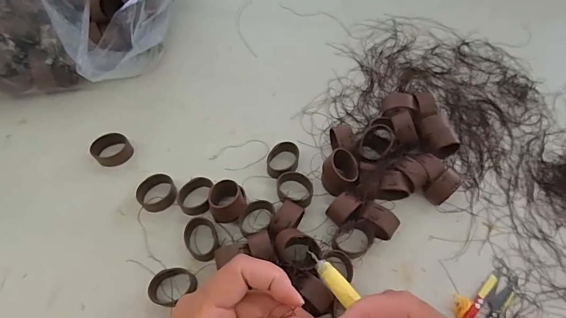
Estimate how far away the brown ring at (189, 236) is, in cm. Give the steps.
Edges: (201, 216), (201, 261)
True span ≈ 3.9 cm
Span in pixels = 261 − 216 = 45 px
Focal length ≈ 360 px
Depth = focal length × true span / span in pixels = 360 × 3.9 / 45 = 31.2 cm
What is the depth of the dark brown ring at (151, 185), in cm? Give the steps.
Edges: (135, 192), (176, 192)
True span ≈ 3.8 cm
Span in pixels = 176 − 135 = 41 px
Depth = focal length × true span / span in pixels = 360 × 3.8 / 41 = 33.4 cm
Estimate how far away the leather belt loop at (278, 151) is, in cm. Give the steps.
Edges: (277, 143), (277, 178)
True span ≈ 3.4 cm
Span in pixels = 178 − 143 = 35 px
Depth = focal length × true span / span in pixels = 360 × 3.4 / 35 = 35.0 cm
